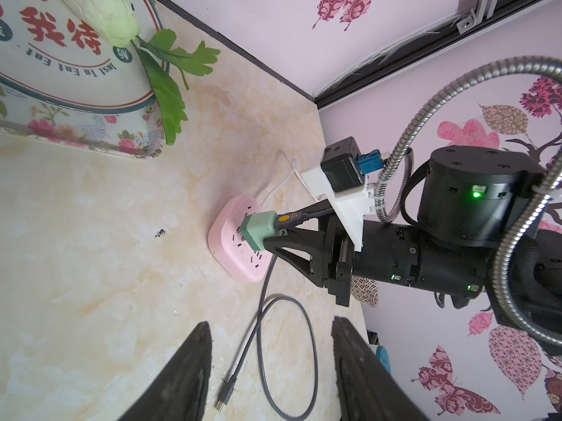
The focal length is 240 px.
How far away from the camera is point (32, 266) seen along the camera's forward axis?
165 millimetres

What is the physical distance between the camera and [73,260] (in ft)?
0.606

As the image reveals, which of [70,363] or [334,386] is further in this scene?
[334,386]

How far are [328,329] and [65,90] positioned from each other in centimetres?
55.8

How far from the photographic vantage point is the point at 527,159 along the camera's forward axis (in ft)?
0.610

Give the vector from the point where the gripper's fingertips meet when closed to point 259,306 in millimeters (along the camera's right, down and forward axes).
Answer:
(-28, 87, 260)

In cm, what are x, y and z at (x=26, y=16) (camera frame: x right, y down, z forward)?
(-20.7, -14.7, 17.5)

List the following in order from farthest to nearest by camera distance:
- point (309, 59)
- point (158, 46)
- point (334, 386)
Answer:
point (309, 59)
point (334, 386)
point (158, 46)

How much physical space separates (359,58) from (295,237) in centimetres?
65.1

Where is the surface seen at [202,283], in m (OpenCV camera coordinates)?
(-0.096, 0.083, 0.283)

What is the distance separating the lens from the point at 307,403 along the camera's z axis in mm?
416

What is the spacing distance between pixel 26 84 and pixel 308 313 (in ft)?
1.575

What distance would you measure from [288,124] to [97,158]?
1.371ft

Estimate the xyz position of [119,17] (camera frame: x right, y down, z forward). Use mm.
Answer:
(-149, -167, 204)

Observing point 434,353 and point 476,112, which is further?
point 434,353

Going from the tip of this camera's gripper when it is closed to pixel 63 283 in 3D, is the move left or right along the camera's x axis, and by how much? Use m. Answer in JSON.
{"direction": "left", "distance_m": 0.166}

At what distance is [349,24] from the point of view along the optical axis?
53.2 centimetres

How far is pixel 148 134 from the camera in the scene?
0.254m

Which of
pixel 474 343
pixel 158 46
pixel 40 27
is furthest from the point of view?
pixel 474 343

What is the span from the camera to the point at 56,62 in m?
0.187

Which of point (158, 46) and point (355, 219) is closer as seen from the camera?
point (355, 219)

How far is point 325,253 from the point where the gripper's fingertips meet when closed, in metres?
0.139

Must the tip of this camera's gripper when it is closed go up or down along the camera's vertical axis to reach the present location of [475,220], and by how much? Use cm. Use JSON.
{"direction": "up", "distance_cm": 4.0}

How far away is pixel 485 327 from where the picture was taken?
64.0 centimetres

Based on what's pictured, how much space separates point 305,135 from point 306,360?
478mm

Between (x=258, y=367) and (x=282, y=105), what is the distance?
1.598 ft

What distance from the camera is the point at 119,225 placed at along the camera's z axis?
0.713 ft
